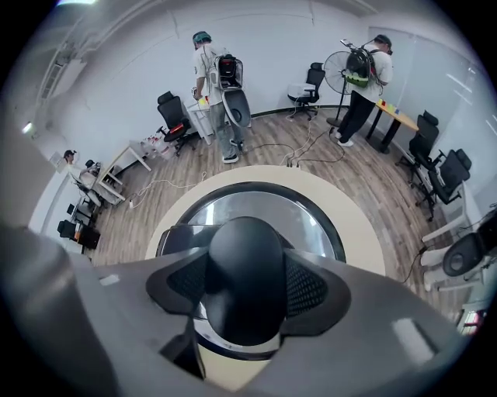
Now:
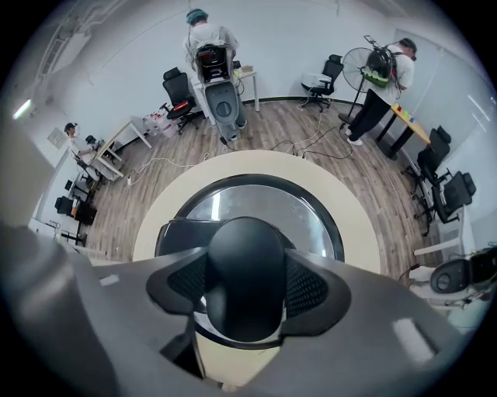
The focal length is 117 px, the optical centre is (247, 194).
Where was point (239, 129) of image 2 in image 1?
[234, 146]
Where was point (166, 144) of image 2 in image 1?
[165, 166]
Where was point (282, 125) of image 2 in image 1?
[274, 137]
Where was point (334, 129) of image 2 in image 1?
[324, 135]
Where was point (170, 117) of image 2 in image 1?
[167, 140]
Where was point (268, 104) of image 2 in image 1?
[258, 119]
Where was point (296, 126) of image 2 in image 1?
[287, 137]
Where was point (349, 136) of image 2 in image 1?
[339, 139]
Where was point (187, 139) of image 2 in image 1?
[185, 160]
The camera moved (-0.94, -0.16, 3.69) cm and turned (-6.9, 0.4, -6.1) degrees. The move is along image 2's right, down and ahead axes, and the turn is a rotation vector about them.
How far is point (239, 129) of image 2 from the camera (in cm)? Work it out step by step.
Same point in image 1: (234, 146)
Lens distortion: small
With the camera's turn undone = (234, 146) rotated by (6.9, -0.4, 6.1) degrees = (239, 127)
Shift in y = 127 - 129 = -2 px, too small to triangulate
Estimated depth ≈ 183.4 cm
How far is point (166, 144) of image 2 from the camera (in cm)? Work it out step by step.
Same point in image 1: (165, 166)
Lens distortion: too large to triangulate
Estimated depth ≈ 206.7 cm
